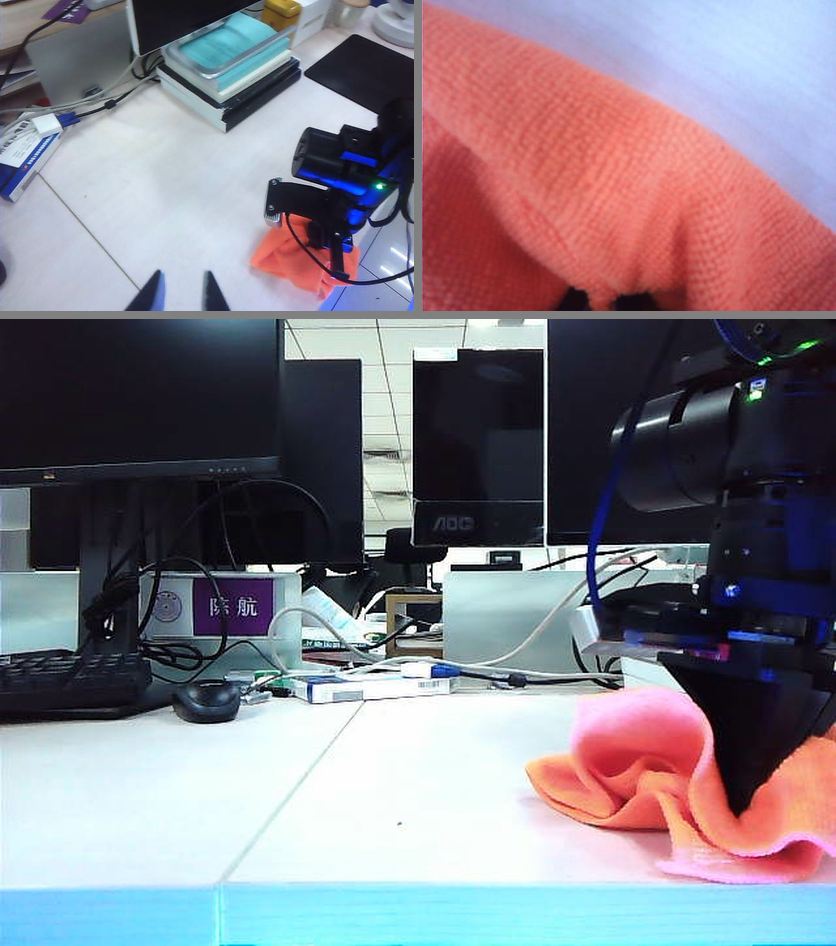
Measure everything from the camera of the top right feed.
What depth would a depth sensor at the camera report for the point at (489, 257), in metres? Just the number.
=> 0.072
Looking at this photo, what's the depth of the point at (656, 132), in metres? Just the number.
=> 0.083
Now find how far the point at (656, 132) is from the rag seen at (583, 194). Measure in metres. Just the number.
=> 0.027
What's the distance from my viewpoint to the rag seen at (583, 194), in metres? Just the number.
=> 0.075
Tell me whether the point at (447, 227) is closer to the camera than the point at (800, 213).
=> Yes.
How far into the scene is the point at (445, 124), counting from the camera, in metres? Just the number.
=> 0.079
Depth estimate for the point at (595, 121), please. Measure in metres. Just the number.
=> 0.080
